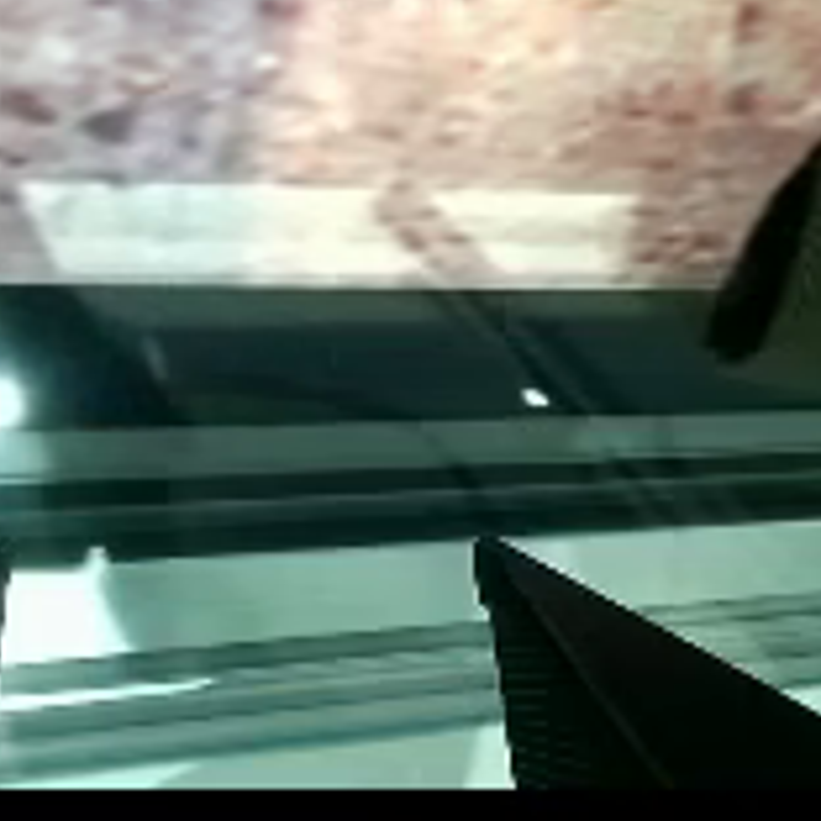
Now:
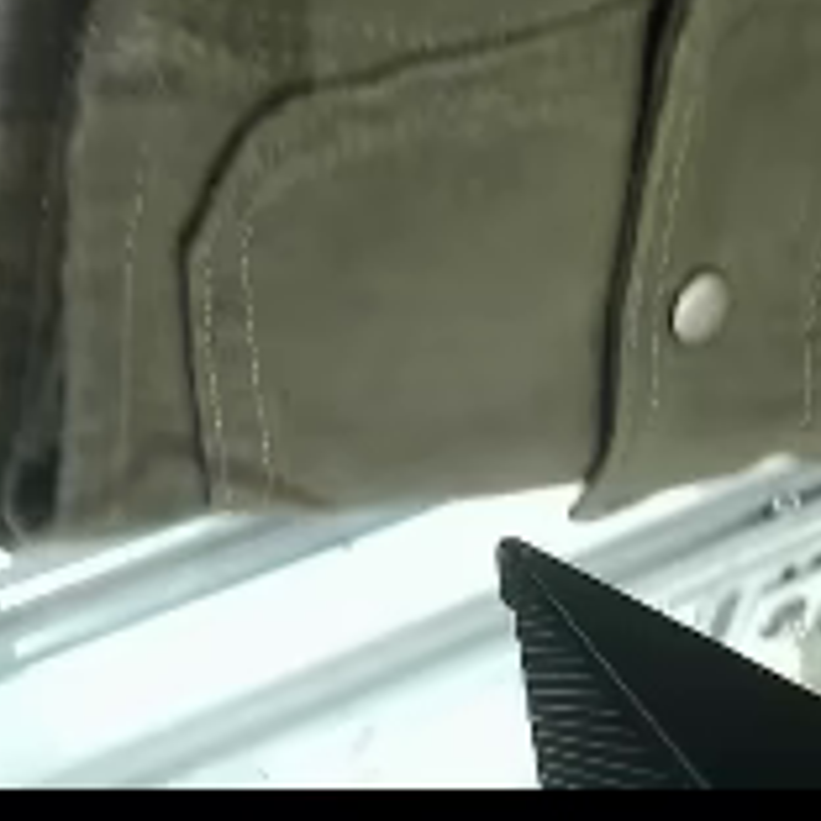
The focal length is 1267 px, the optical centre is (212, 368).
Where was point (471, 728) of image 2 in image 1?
out of view
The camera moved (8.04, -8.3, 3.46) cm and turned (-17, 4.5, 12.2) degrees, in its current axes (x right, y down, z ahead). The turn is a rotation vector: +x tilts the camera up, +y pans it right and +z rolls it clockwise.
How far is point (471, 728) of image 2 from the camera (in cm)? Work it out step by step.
Match in image 1: out of view, so can't triangulate
Estimated depth ≈ 42.3 cm
